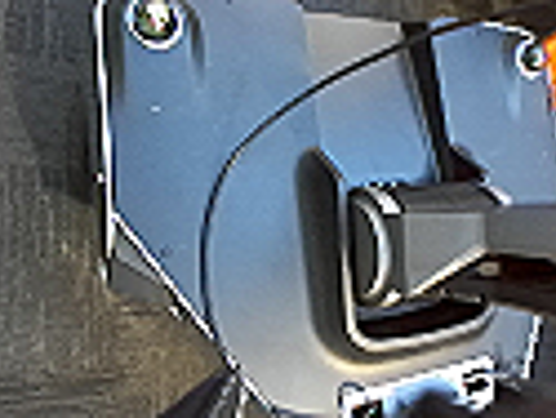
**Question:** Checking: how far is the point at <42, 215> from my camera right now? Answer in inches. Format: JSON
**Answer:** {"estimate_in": 24.8}

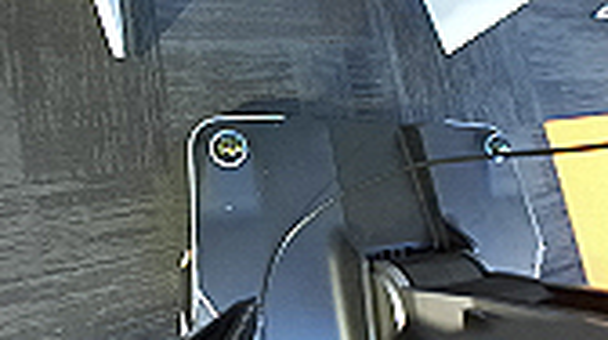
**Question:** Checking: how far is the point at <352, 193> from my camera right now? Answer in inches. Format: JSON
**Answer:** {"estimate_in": 23.2}

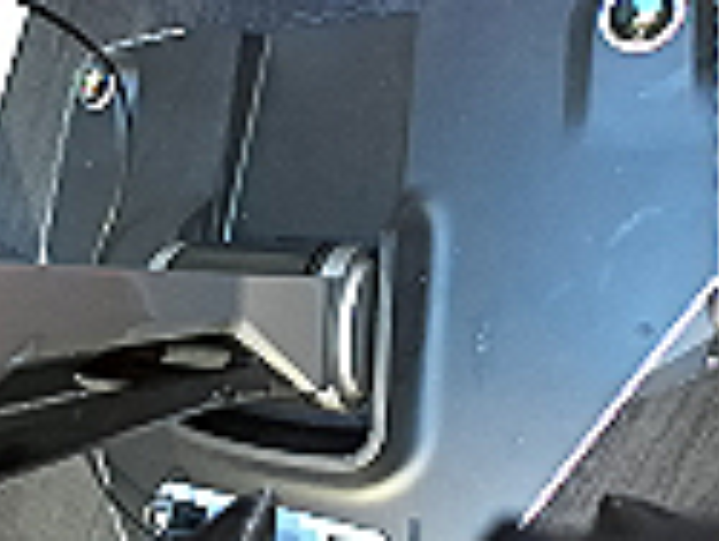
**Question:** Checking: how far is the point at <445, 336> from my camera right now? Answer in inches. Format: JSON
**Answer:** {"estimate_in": 16.5}

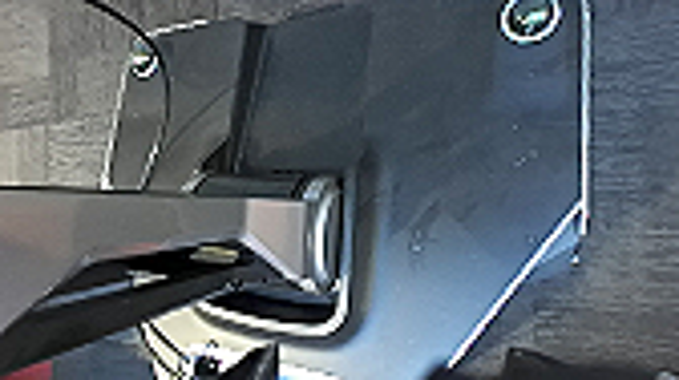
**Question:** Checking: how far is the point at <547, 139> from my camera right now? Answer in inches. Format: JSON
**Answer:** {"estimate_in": 15.0}

